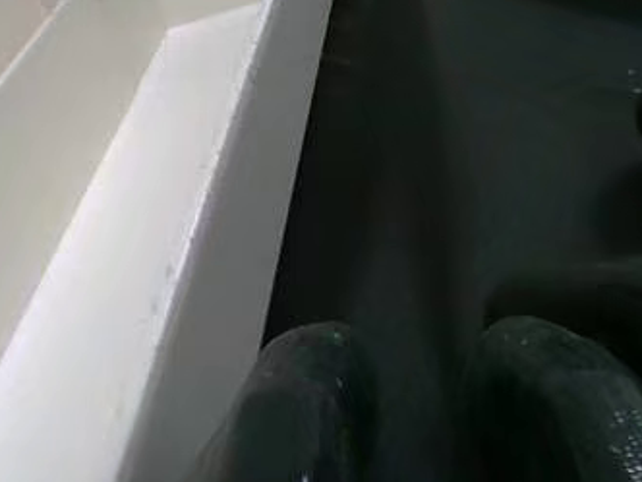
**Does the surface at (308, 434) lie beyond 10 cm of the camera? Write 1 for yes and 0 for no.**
0

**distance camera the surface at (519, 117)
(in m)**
0.187 m

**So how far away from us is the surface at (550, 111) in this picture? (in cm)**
18.7 cm

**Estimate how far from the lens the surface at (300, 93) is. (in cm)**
19.5 cm

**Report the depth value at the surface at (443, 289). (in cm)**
14.7 cm

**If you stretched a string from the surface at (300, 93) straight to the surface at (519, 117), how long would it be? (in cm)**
5.3 cm

